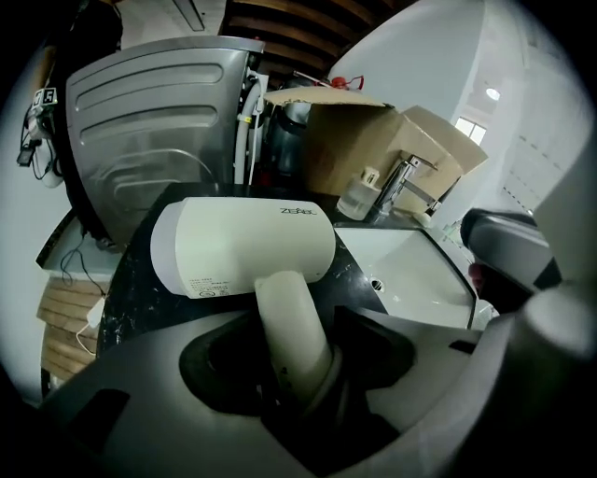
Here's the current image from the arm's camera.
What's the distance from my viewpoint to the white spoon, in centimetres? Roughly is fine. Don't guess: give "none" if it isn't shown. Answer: none
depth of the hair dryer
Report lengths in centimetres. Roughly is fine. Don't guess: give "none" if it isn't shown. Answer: approx. 8 cm
